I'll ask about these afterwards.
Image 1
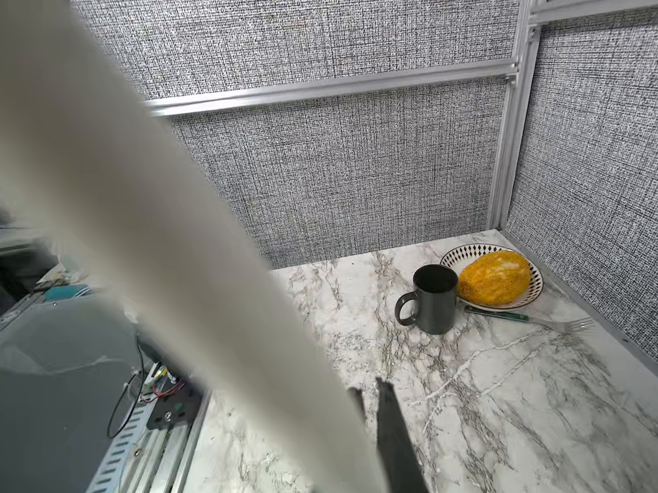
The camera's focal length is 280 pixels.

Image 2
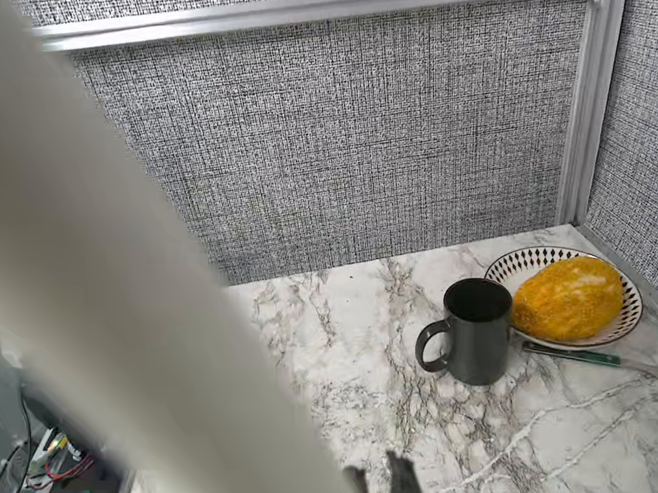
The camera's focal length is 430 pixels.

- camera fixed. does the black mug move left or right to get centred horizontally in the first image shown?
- Left
